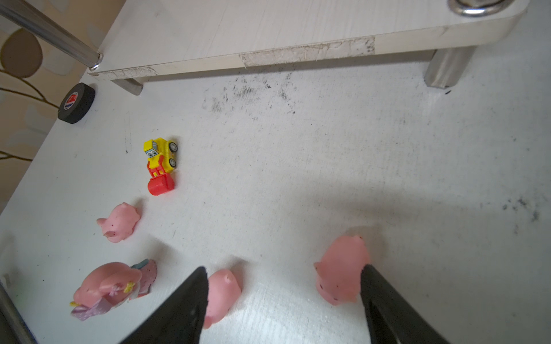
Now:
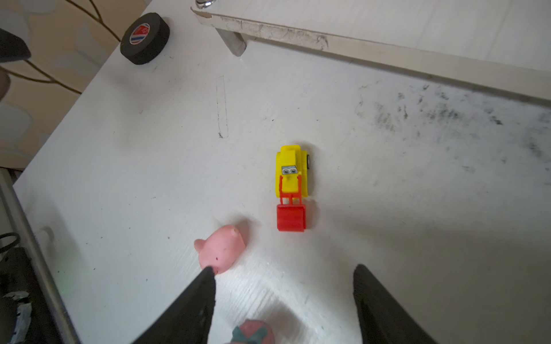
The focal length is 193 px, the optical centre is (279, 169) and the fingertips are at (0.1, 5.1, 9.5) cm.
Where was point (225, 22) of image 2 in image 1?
[106, 75]
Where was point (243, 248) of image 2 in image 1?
[138, 218]
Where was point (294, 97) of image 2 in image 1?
[170, 110]
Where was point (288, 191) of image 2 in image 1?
[153, 167]
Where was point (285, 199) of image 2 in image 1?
[155, 173]
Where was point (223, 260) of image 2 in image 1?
[117, 225]
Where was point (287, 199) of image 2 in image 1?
[156, 173]
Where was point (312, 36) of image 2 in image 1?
[145, 68]
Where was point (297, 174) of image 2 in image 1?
[159, 154]
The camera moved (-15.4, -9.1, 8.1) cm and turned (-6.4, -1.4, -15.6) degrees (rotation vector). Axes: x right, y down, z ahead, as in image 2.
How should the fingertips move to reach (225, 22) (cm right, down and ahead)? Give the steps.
In image 1: (106, 75)
Lens distortion: small
Without the rotation = (106, 75) rotated by (6.4, 1.4, 15.6) degrees = (137, 3)
Parallax in x = 137 - 225 = -88 px
Pixels from centre = 137 - 279 = -142 px
Depth = (focal length · move right - pixels from centre · move ahead) / parallax = (193 · (-15.4) - (-142) · 8.1) / (-88) = (-2972.2 - (-1150.2)) / (-88) = -1822 / (-88) = 20.7 cm
Right of the camera ≈ -5.8 cm
Down from the camera ≈ -14.7 cm
From the fingertips = (right, down, depth) - fingertips = (-5.8, -14.7, 20.7) - (0.1, 5.1, 9.5) = (-5.9, -19.8, 11.2) cm
Between the fingers? no
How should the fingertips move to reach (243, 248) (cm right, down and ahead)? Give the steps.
In image 1: (138, 218)
Lens distortion: small
Without the rotation = (138, 218) rotated by (6.4, 1.4, 15.6) degrees = (142, 158)
Parallax in x = 142 - 243 = -101 px
Pixels from centre = 142 - 279 = -137 px
Depth = (focal length · move right - pixels from centre · move ahead) / parallax = (193 · (-15.4) - (-137) · 8.1) / (-101) = (-2972.2 - (-1109.7)) / (-101) = -1862.5 / (-101) = 18.4 cm
Right of the camera ≈ -3.5 cm
Down from the camera ≈ 7.1 cm
From the fingertips = (right, down, depth) - fingertips = (-3.5, 7.1, 18.4) - (0.1, 5.1, 9.5) = (-3.6, 2.0, 8.9) cm
Between the fingers? no
